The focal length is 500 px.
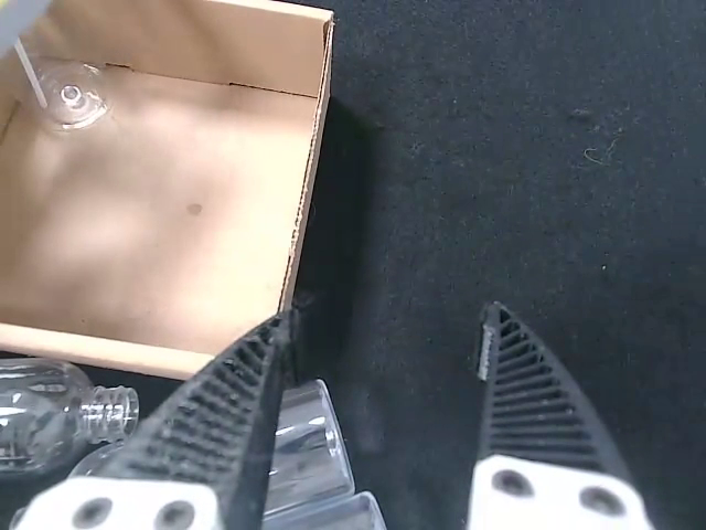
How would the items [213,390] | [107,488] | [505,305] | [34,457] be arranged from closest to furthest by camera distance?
[107,488]
[213,390]
[34,457]
[505,305]

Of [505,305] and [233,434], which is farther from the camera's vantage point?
[505,305]

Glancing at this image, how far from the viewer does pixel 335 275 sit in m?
0.221

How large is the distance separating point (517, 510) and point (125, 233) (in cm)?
20.2

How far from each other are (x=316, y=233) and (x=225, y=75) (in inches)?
3.65

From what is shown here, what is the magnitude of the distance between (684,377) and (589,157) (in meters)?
0.107

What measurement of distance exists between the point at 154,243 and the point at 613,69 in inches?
9.70

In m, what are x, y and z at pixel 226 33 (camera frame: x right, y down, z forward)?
(-0.053, -0.099, 0.222)

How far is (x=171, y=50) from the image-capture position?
0.237m

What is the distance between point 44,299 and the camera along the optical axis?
214mm

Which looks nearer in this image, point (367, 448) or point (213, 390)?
point (213, 390)

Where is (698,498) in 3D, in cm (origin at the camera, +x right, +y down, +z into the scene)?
(13.8, 9.4, 19.4)

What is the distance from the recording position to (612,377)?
208mm

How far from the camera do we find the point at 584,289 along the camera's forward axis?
221mm

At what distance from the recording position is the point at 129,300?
21.5 cm

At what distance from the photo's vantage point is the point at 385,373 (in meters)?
0.207

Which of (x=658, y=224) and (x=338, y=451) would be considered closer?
(x=338, y=451)

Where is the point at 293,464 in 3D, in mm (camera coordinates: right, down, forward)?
(-18, 70, 171)

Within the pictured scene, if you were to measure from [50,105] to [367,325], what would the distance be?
185 millimetres

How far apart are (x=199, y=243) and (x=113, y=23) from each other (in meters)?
0.107

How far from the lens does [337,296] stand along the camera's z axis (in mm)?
218

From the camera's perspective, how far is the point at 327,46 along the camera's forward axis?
21.1 centimetres

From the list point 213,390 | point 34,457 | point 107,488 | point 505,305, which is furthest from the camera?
point 505,305
